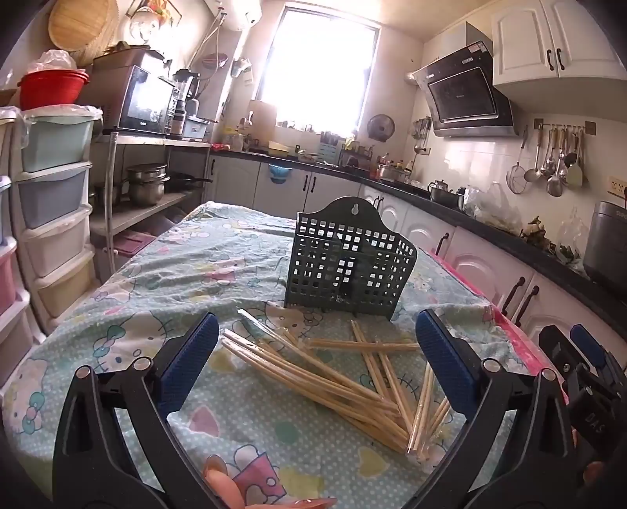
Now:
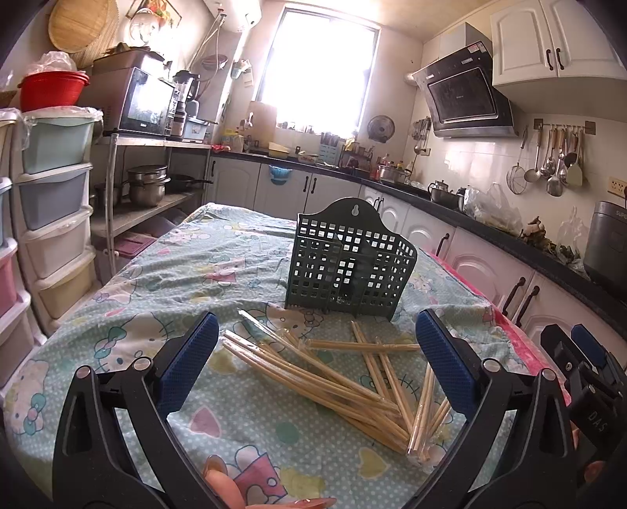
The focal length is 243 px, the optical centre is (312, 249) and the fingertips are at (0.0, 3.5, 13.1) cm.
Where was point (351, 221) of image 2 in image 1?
[351, 220]
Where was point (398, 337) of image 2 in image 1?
[398, 336]
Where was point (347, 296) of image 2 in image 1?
[347, 295]
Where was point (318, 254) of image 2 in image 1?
[318, 253]
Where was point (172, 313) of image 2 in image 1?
[171, 312]
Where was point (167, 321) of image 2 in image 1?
[166, 319]
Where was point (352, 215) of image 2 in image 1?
[352, 214]
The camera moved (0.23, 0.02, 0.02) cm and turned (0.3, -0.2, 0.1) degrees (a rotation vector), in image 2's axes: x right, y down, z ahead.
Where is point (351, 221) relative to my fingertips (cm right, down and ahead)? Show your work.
Match in image 1: (351, 220)
Lens distortion: small
With the camera's turn undone = (351, 220) rotated by (-0.3, 0.2, -0.1) degrees = (352, 221)
Disparity in x = 352 - 351 = 1 px, too small to triangulate
Depth ≈ 37.7 cm
Right of the camera ≈ 6.1 cm
Down from the camera ≈ -4.5 cm
From the fingertips = (right, down, depth) - fingertips = (6.1, -4.5, 37.7) - (0.0, 3.5, 13.1) = (6.1, -8.0, 24.6) cm
Between the fingers? no
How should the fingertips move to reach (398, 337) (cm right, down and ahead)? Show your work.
Match in image 1: (398, 336)
Lens distortion: small
With the camera's turn undone = (398, 336) rotated by (-0.3, 0.2, -0.1) degrees = (399, 337)
Disparity in x = 399 - 398 = 1 px, too small to triangulate
Depth ≈ 31.5 cm
Right of the camera ≈ 12.2 cm
Down from the camera ≈ 12.5 cm
From the fingertips = (right, down, depth) - fingertips = (12.2, 12.5, 31.5) - (0.0, 3.5, 13.1) = (12.2, 9.0, 18.4) cm
Between the fingers? no
